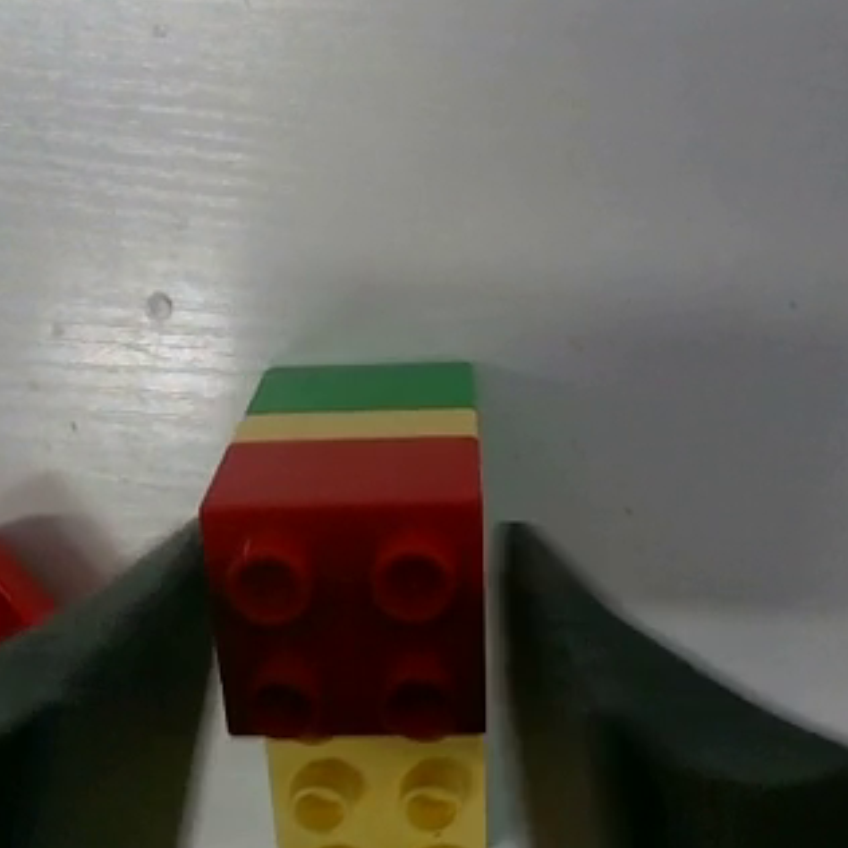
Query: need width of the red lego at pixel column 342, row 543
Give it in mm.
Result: Roughly 31 millimeters
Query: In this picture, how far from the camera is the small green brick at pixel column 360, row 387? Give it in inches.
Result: Roughly 5.9 inches
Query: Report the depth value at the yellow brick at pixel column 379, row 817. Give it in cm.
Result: Roughly 14.8 centimeters
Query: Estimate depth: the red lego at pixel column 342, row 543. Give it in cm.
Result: Roughly 12.1 centimeters
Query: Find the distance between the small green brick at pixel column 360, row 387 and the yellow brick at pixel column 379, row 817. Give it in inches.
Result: Roughly 2.4 inches
